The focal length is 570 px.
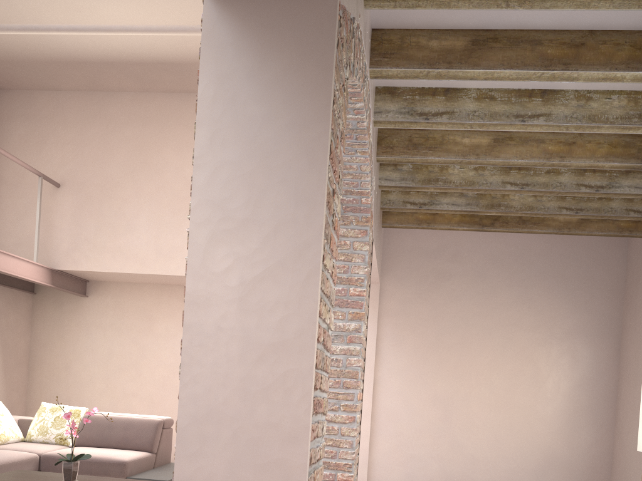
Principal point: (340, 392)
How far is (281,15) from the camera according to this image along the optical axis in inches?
62.9

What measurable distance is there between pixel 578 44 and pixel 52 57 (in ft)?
17.6

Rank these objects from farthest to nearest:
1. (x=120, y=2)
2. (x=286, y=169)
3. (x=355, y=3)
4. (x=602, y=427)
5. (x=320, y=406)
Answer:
(x=602, y=427), (x=120, y=2), (x=355, y=3), (x=320, y=406), (x=286, y=169)

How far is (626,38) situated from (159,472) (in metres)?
4.58

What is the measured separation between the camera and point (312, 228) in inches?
62.8

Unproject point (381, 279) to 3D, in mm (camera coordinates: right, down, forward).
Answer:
(443, -1211, 6107)

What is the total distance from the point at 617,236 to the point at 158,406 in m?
5.42

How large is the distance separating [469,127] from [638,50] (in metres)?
0.93

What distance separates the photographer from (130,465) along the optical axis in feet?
16.0

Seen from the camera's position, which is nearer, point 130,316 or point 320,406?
point 320,406

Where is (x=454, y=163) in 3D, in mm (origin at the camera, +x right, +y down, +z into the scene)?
(778, -1565, 3879)

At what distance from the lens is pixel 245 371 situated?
1.62m

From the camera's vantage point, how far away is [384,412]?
6115mm

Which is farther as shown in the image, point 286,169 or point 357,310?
point 357,310

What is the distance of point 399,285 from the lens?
6.09 metres

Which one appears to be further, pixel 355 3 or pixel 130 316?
pixel 130 316

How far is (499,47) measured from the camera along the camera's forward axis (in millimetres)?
2734

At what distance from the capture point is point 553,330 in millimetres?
5942

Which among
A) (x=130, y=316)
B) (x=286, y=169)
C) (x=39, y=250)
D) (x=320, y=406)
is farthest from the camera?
(x=130, y=316)

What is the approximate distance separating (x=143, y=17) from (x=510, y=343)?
15.1 ft

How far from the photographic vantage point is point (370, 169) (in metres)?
3.43

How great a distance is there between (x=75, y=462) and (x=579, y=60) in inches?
148

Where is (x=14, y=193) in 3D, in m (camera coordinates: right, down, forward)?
(-3.73, -2.27, 6.50)
